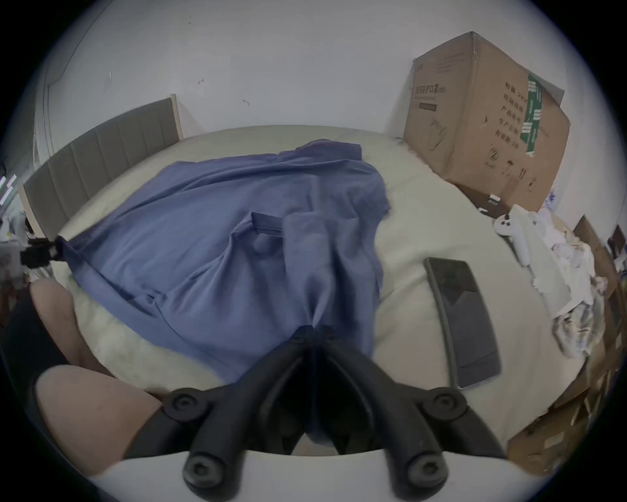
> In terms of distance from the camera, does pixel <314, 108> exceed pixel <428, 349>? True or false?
true
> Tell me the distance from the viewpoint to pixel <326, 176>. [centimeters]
about 31.3 centimeters
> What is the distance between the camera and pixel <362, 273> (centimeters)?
about 16.3 centimeters
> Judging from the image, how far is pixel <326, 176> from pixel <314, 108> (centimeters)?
about 82.4 centimeters
